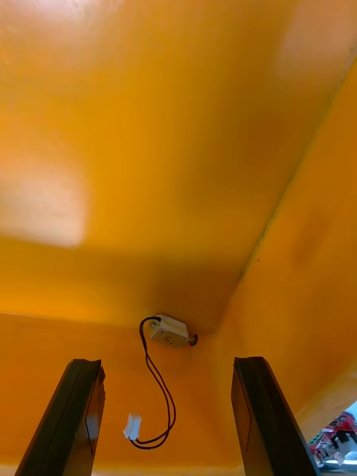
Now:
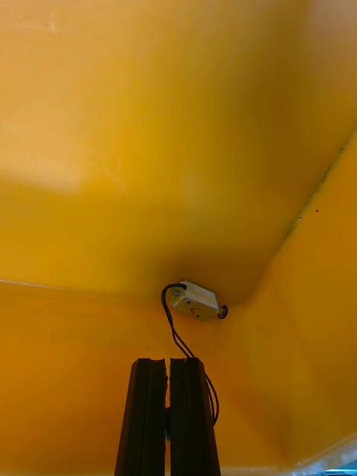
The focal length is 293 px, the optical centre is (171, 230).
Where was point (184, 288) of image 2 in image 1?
[159, 320]
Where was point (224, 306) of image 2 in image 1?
[195, 335]
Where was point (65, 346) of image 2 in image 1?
[63, 366]
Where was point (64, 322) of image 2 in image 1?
[63, 347]
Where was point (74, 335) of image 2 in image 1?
[71, 358]
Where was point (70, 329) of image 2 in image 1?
[67, 353]
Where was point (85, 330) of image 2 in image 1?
[79, 354]
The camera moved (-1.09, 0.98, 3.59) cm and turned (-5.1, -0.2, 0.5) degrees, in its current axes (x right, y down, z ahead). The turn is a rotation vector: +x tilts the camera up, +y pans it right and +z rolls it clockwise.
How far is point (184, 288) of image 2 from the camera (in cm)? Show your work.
In image 1: (159, 320)
Lens distortion: small
Corrected for the turn = (159, 320) rotated by (5.1, 0.2, -0.5) degrees = (161, 292)
Disparity in x = 161 - 184 = -23 px
Pixels from centre = 161 - 171 = -10 px
Depth = (focal length * move right - pixels from centre * move ahead) / disparity = (293 * (-1.09) - (-10) * 3.59) / (-23) = (-319.37 - (-35.9)) / (-23) = -283.47 / (-23) = 12.3 cm
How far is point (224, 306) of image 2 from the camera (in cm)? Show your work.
In image 1: (195, 335)
Lens distortion: small
Corrected for the turn = (195, 335) rotated by (5.1, 0.2, -0.5) degrees = (196, 306)
Disparity in x = 196 - 224 = -28 px
Pixels from centre = 196 - 171 = 25 px
Depth = (focal length * move right - pixels from centre * move ahead) / disparity = (293 * (-1.09) - 25 * 3.59) / (-28) = (-319.37 - 89.75) / (-28) = -409.12 / (-28) = 14.6 cm
